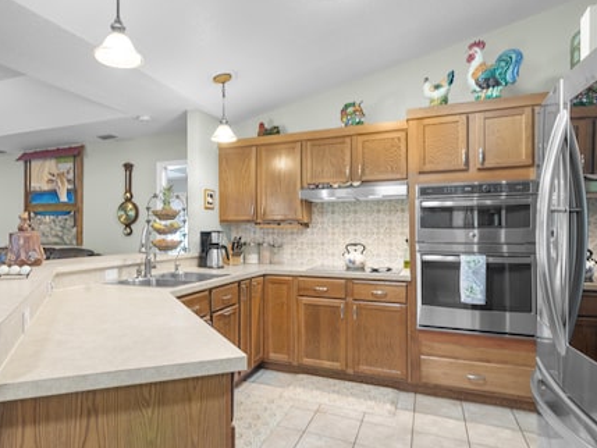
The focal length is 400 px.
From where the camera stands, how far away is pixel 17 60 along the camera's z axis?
2269 mm

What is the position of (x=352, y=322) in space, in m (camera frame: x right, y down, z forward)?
(0.41, 0.78, 3.27)

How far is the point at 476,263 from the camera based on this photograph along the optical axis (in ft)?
9.67

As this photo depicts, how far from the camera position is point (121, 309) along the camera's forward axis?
1661 mm

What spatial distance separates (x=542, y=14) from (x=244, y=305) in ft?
10.7

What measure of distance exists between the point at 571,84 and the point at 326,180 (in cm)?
233

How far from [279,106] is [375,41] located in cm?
121

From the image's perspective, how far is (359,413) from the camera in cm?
278

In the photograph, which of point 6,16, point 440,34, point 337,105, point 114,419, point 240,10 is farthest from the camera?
point 337,105

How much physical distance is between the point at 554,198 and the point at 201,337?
1.20 m

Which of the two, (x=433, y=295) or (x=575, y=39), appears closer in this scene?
(x=575, y=39)

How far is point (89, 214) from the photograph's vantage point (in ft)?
16.1

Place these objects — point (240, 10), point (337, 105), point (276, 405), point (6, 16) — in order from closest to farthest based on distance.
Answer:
1. point (6, 16)
2. point (240, 10)
3. point (276, 405)
4. point (337, 105)

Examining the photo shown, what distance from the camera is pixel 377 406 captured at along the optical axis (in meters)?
2.91

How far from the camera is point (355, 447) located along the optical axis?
2.36m

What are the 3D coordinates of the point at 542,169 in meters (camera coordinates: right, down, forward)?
(0.79, -0.18, 1.46)

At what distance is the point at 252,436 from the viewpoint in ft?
7.77

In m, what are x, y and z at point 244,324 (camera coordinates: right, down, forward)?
(-0.46, 0.82, 3.18)

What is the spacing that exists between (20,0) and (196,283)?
1.82 metres

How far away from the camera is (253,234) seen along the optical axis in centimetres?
418

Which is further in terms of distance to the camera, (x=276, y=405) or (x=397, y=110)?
(x=397, y=110)

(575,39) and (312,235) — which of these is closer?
(575,39)

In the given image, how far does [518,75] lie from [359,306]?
2171 millimetres
